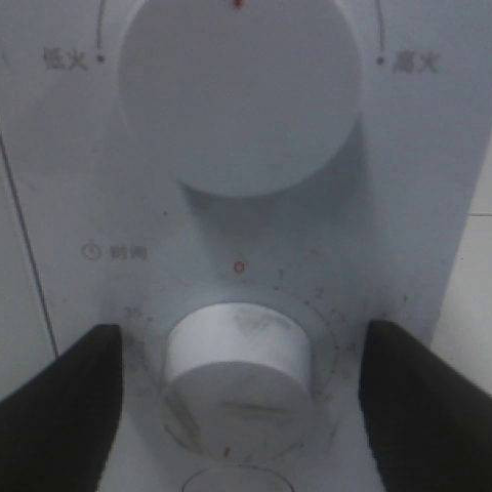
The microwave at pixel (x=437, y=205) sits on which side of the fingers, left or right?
Right

